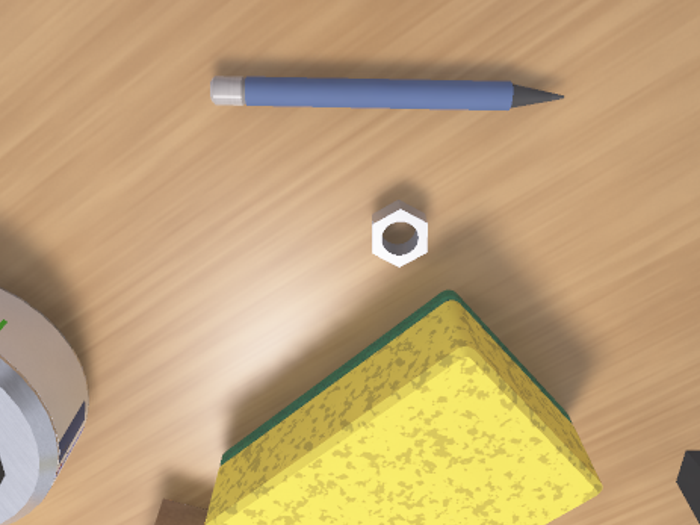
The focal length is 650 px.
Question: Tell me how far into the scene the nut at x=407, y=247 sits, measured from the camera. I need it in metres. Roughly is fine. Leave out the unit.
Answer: 0.20

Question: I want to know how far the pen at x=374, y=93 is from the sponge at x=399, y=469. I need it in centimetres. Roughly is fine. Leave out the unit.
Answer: 11

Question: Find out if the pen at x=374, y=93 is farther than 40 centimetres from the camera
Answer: No

